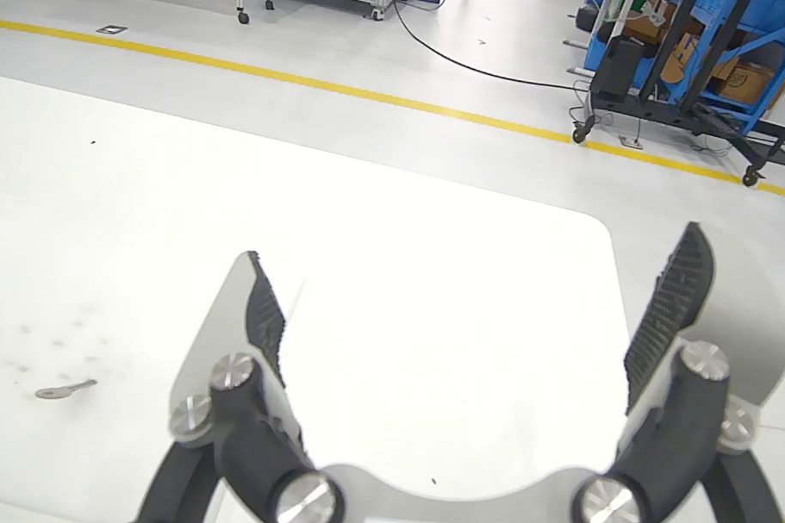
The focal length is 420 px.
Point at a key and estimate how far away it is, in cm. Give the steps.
Pixel: (65, 389)
Opposite edges: (36, 397), (95, 384)
Apparent size = √((95 - 36)² + (397 - 384)²) = 60 px
Actual size ≈ 3.7 cm
Depth = focal length · actual size / apparent size = 420 · 3.7 / 60 = 25.9 cm
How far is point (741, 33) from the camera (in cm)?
244.5
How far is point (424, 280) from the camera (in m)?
0.371
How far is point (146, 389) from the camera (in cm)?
26.0
